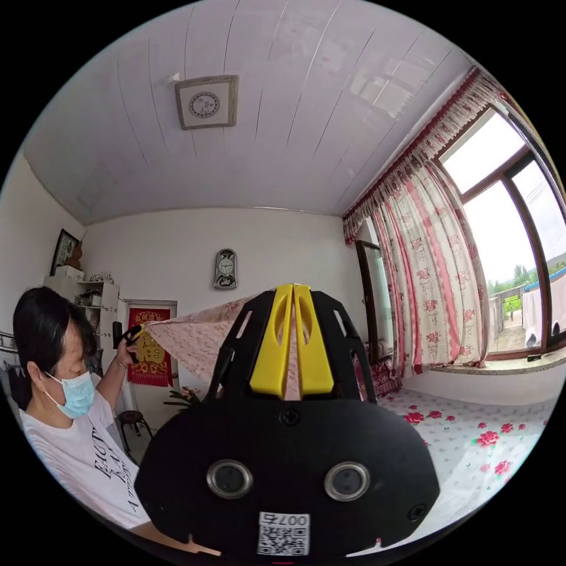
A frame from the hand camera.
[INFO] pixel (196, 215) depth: 106.1 inches
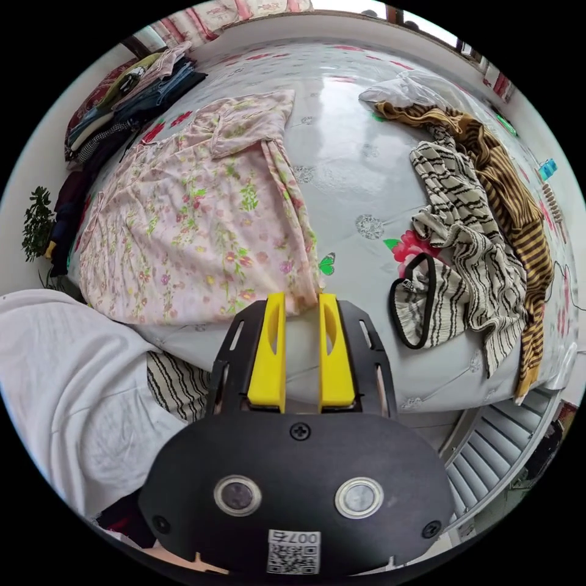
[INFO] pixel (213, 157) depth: 10.4 inches
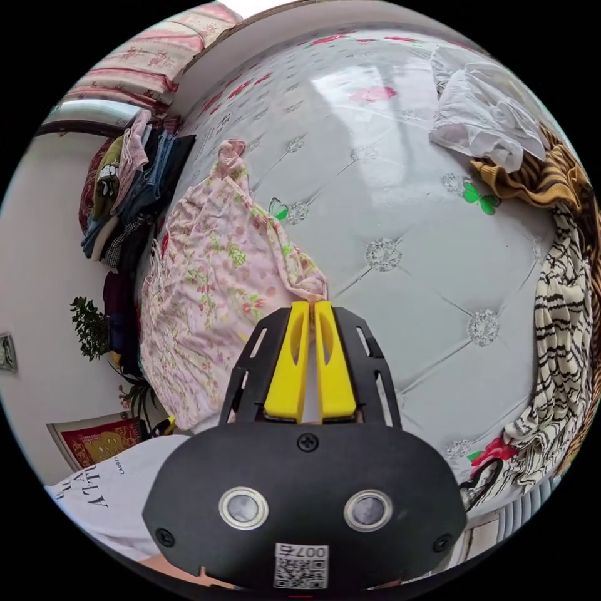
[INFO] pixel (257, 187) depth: 12.6 inches
